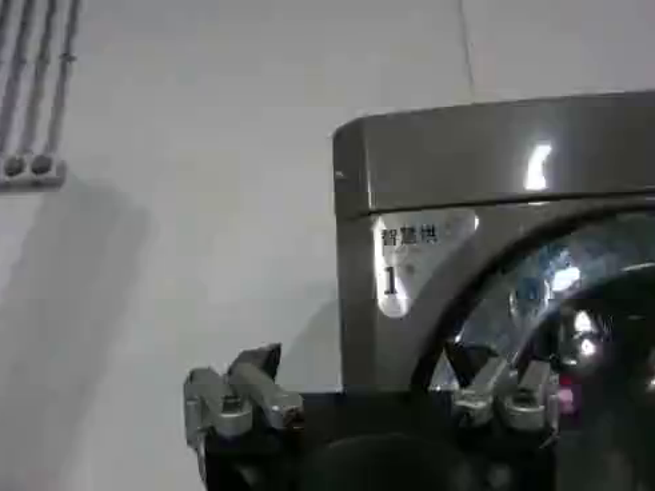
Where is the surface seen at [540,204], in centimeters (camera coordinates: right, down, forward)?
(24.4, -4.6, 49.1)

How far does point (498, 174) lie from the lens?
50.9 cm

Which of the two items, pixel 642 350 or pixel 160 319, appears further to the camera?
pixel 160 319

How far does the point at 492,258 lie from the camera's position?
1.593 ft

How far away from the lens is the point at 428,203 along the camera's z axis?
0.516m

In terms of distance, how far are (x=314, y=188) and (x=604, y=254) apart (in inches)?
30.29

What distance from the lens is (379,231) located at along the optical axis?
1.700 feet

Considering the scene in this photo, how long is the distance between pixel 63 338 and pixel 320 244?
649mm

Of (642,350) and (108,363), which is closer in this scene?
(642,350)

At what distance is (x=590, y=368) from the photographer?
0.481 meters

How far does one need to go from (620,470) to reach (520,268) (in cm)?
24.5

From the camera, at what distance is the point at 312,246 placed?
1081mm

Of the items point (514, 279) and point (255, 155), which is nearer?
point (514, 279)

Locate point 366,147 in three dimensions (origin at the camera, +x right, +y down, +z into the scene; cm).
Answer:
(4.9, -12.3, 55.2)

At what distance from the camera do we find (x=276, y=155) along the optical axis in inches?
46.39

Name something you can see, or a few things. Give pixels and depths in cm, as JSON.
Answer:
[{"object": "dryer", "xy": [547, 154], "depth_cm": 50.2}]

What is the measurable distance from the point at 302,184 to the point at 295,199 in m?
0.044

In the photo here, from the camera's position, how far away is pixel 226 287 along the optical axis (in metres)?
1.066
